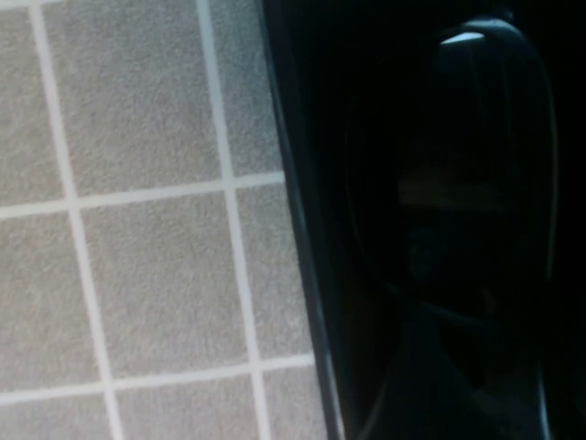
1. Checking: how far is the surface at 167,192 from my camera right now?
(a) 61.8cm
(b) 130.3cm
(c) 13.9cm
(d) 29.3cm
c
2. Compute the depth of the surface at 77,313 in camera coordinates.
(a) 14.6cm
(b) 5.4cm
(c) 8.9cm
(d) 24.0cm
a
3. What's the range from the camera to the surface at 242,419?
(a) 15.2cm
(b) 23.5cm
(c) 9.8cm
a
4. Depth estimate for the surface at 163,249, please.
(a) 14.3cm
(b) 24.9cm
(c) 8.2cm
a
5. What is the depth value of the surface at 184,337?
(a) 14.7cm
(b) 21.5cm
a
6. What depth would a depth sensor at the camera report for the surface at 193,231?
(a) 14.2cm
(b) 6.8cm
a
